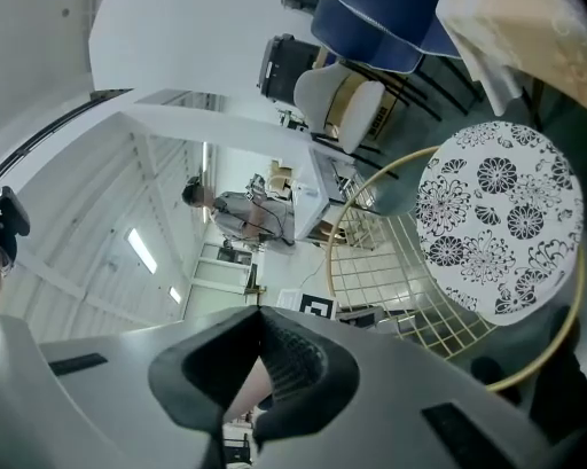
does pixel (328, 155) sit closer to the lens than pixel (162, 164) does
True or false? True
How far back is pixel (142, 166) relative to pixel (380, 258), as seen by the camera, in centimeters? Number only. 41
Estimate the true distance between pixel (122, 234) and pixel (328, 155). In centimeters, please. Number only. 279
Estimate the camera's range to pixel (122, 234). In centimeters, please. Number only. 170
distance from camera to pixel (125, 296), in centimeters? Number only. 195
